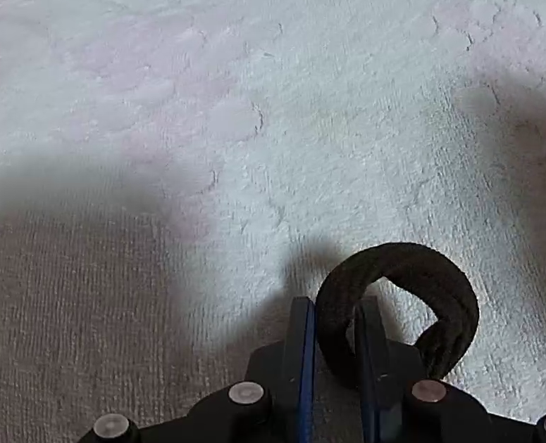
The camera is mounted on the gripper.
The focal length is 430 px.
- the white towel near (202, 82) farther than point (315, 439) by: 6.8 centimeters
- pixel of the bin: not in frame
